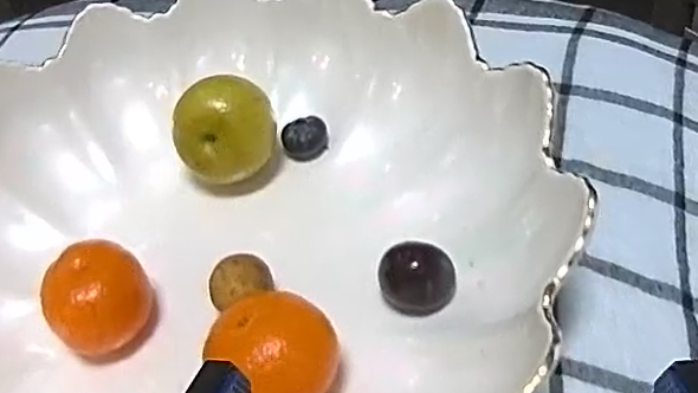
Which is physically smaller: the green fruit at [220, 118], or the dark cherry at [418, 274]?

The dark cherry.

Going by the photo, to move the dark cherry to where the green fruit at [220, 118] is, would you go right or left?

Left.

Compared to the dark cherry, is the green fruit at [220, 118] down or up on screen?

Up.

